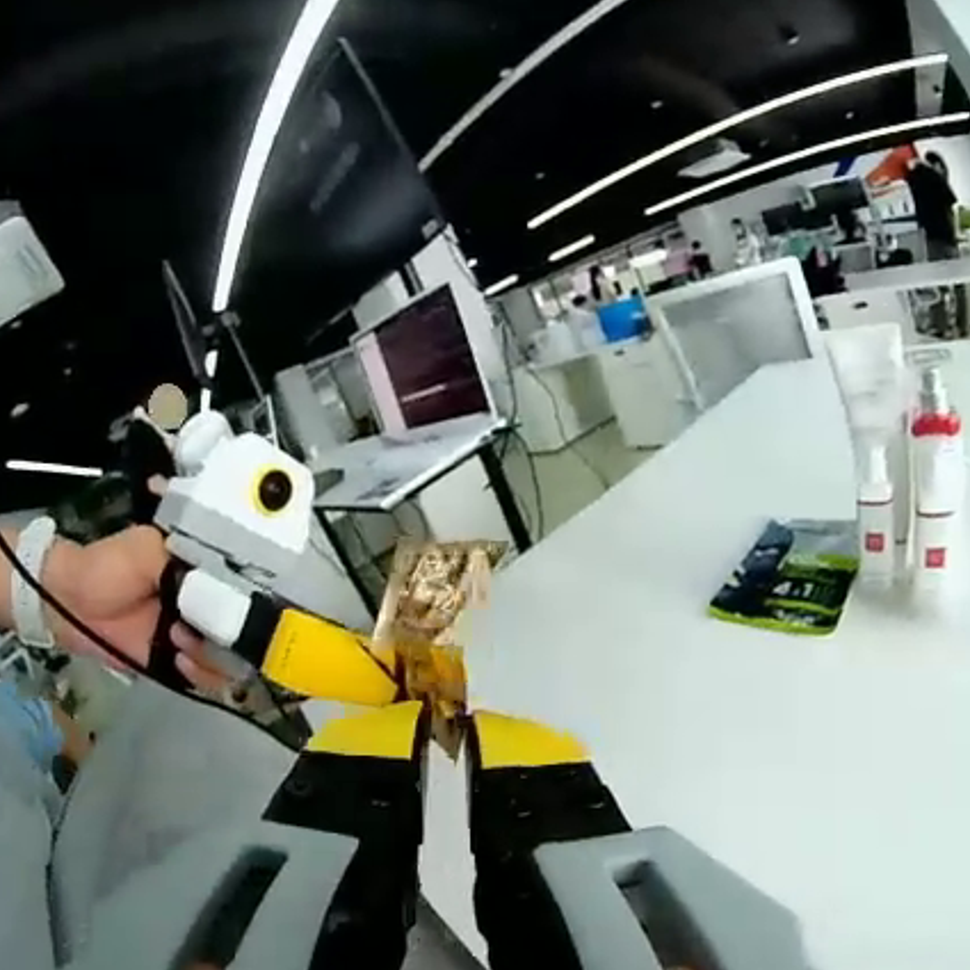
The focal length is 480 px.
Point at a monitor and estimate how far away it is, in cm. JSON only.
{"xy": [421, 361], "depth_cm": 80.9}
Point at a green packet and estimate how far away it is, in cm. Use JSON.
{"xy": [790, 583], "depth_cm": 30.1}
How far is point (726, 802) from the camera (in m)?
0.179
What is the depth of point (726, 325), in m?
1.015
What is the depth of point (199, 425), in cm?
23.4
